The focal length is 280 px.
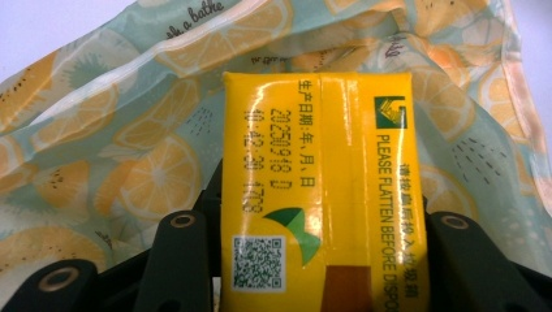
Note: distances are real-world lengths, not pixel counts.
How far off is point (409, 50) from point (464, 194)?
0.211 feet

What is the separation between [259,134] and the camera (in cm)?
6.9

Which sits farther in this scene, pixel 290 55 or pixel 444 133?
pixel 290 55

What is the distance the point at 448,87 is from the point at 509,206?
0.152 feet

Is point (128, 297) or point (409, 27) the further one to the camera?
point (409, 27)

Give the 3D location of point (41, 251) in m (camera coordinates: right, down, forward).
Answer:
(-0.092, 0.037, 0.109)

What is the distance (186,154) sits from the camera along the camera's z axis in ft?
0.53

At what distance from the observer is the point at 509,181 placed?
9.0 centimetres

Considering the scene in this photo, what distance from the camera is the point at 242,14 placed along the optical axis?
0.343 feet

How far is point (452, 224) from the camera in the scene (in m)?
0.07

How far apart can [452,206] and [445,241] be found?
0.05m

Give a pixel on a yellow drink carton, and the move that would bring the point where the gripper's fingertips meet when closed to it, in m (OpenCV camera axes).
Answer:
(319, 189), offset (0.001, 0.000, -0.046)

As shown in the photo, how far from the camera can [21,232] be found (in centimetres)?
11.2

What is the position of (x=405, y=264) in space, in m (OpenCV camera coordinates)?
(0.030, 0.025, 0.065)

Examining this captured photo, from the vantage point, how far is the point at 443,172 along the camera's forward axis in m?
0.10

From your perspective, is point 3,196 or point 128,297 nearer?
point 128,297

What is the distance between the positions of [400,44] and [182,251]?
0.12 metres

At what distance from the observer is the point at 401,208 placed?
6.6 centimetres
